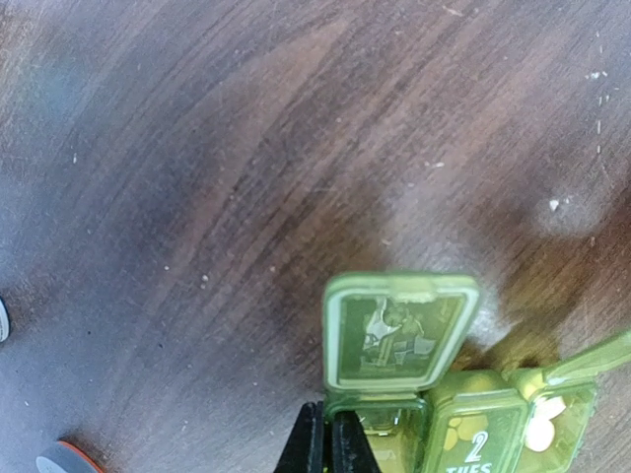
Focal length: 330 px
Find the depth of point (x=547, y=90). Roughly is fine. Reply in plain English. Approximately 8 cm.
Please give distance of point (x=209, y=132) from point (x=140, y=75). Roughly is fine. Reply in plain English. Straight line: 4 cm.
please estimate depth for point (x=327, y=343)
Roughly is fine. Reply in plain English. I'd estimate 7 cm.
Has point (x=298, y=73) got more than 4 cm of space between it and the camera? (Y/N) Y
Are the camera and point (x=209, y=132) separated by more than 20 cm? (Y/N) N
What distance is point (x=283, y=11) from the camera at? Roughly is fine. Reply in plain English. The camera is 8 cm from point (x=283, y=11).
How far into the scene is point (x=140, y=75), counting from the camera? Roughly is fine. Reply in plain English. Around 9 cm.
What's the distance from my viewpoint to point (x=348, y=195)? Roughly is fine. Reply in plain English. Looks like 9 cm.
